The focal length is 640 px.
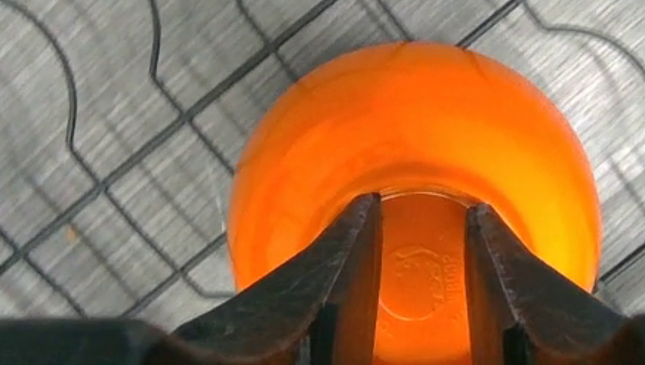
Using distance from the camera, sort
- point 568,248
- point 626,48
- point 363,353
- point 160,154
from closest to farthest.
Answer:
point 363,353 → point 568,248 → point 626,48 → point 160,154

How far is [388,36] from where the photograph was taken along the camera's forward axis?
0.713ft

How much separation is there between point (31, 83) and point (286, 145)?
121mm

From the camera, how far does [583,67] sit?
0.689 feet

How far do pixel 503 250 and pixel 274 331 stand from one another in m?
0.047

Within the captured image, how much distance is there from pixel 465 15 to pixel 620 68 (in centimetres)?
5.8

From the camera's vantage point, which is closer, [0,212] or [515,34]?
[515,34]

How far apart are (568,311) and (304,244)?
0.080 meters

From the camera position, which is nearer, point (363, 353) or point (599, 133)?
point (363, 353)

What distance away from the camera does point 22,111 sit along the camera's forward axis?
240 mm

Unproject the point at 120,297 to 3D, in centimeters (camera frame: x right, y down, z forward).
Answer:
(-7.1, 4.1, 24.9)

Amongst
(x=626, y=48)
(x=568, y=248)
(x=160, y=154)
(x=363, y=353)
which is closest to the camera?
(x=363, y=353)

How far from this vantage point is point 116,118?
0.775 feet

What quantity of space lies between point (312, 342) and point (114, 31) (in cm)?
18.2

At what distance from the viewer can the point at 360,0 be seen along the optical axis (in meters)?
0.216

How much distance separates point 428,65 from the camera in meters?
0.158

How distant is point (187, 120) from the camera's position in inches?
9.14

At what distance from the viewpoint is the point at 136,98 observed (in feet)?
0.767

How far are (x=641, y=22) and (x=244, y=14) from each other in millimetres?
137

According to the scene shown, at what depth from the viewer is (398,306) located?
14.3 centimetres

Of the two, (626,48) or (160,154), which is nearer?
(626,48)

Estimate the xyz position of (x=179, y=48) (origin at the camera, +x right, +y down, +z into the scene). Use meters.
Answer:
(-0.048, -0.047, 0.228)

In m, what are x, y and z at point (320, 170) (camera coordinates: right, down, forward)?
(0.000, -0.003, 0.153)
